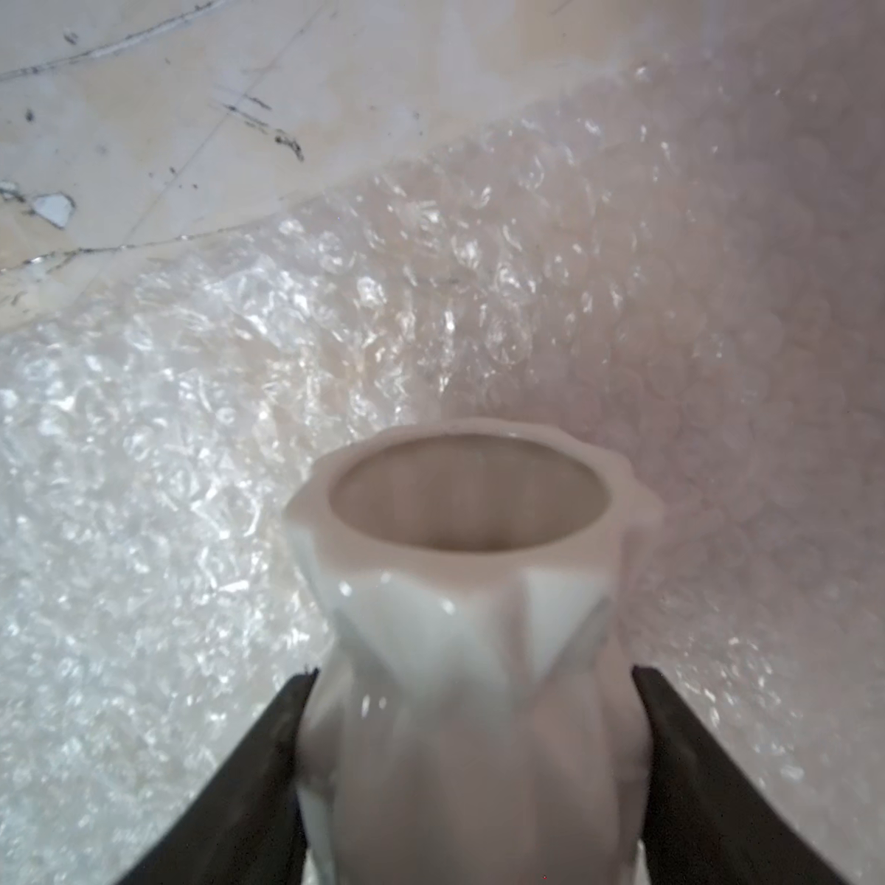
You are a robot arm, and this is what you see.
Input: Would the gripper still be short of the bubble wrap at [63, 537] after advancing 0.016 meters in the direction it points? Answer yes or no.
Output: yes
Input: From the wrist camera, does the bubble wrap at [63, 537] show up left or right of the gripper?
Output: left
